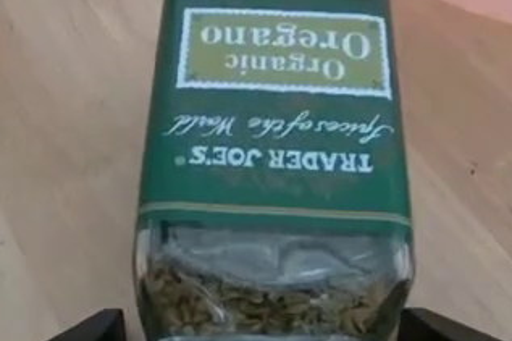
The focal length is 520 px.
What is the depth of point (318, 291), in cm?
7.5
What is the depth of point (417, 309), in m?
0.104
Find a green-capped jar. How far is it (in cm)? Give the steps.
Pixel: (276, 259)
Endpoints: (139, 206), (408, 213)
Size in pixels = √((408 - 139)² + (213 - 206)²) = 269 px
Physical size ≈ 4.0 cm
Distance = focal length × physical size / size in pixels = 520 × 4.0 / 269 = 7.7 cm
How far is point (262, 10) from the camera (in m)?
0.090
